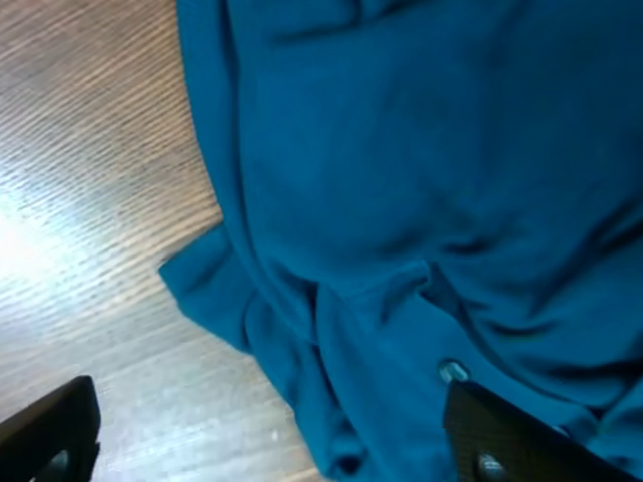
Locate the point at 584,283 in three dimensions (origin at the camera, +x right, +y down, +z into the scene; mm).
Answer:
(96, 15, 168)

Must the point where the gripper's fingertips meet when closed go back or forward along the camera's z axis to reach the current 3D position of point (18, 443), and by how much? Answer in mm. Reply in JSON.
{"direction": "back", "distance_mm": 34}

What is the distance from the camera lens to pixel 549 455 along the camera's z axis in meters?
0.07

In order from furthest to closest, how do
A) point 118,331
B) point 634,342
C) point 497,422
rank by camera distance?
point 118,331, point 634,342, point 497,422

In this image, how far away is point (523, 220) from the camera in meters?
0.16

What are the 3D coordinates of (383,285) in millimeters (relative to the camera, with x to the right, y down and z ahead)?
(23, 17, 167)

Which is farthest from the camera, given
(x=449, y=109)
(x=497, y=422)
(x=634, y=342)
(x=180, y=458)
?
(x=180, y=458)

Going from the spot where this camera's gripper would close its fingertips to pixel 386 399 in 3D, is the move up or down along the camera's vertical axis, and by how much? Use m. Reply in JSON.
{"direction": "down", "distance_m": 0.033}

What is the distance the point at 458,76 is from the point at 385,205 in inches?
1.83

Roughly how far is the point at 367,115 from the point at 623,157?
0.09m

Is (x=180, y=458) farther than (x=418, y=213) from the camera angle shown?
Yes

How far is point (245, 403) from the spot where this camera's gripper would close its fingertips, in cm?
13.0

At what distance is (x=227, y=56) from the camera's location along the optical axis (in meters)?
0.15

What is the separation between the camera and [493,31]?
0.14 metres

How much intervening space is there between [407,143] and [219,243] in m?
0.09

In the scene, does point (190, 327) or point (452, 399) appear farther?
point (190, 327)

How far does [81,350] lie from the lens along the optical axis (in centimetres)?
20.2

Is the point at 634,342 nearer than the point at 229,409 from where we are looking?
Yes

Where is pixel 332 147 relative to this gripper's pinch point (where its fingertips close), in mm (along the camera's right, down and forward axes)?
(13, -66, 54)

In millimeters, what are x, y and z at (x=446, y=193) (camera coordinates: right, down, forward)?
(42, -16, 153)

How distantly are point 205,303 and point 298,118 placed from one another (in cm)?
9.1

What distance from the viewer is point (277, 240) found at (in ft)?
0.54

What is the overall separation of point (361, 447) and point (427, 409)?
0.130ft

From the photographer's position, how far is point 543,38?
0.455 ft

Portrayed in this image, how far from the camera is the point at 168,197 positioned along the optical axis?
0.590ft

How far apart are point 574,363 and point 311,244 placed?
0.374 ft

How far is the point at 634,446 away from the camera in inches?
7.44
